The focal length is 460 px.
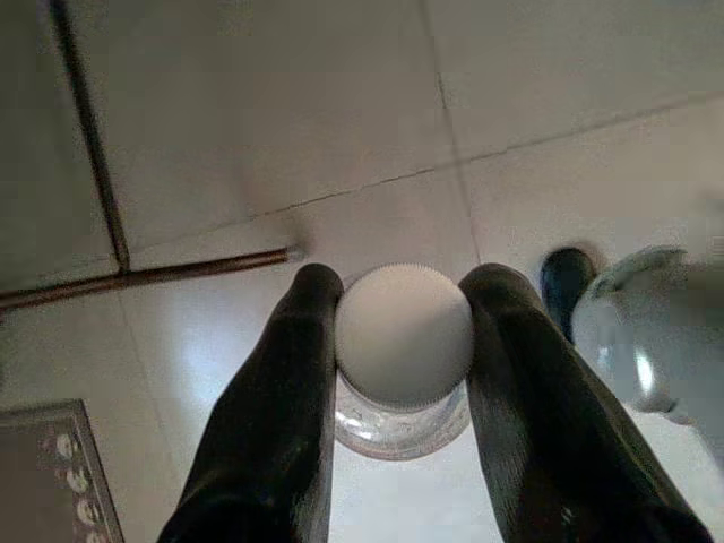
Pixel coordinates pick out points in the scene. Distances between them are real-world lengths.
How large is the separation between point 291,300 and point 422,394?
29 mm

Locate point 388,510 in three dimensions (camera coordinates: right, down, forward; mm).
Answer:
(34, 378, 720)

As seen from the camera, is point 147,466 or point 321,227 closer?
point 321,227

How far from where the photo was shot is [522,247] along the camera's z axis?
61.9 cm

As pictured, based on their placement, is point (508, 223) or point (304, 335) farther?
point (508, 223)

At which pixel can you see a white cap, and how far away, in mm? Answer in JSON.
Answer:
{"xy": [404, 336], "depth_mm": 83}

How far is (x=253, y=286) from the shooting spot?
0.72 m

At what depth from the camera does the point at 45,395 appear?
2.914 feet

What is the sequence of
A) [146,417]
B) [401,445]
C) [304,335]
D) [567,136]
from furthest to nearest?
[146,417]
[567,136]
[401,445]
[304,335]

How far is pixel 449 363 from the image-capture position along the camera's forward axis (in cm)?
8.1

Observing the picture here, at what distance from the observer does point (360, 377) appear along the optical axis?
3.18 inches

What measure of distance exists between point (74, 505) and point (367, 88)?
973 millimetres

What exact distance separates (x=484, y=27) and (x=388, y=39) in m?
0.13

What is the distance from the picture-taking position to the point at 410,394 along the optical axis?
3.14 inches

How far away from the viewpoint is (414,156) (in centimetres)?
63.4

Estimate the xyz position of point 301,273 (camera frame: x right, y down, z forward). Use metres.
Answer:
(-0.014, 0.001, 0.099)

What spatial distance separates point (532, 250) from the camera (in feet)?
2.02

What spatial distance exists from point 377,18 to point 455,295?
635 mm
